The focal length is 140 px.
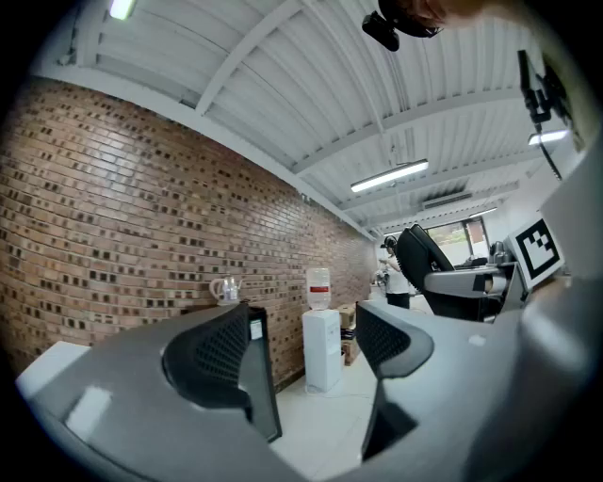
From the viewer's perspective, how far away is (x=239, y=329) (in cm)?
9.0

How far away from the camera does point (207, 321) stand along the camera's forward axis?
65mm

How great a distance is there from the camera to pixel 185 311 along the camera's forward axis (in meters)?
0.645

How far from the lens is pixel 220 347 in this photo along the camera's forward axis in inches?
2.57

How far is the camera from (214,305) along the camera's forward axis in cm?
78.5

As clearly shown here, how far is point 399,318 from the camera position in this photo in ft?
0.222
